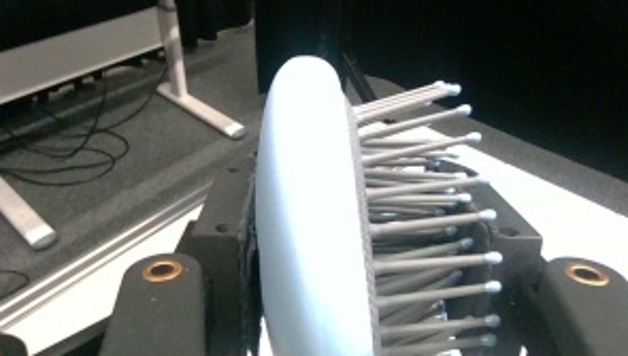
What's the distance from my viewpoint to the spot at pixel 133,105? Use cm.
182.5 cm
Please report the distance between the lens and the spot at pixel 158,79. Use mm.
1986 mm
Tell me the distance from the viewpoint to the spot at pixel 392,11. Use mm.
1450 mm
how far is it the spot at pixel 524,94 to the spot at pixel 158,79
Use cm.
145.1 cm
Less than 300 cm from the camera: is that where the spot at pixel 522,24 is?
yes
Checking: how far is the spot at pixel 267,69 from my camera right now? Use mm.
1646 mm
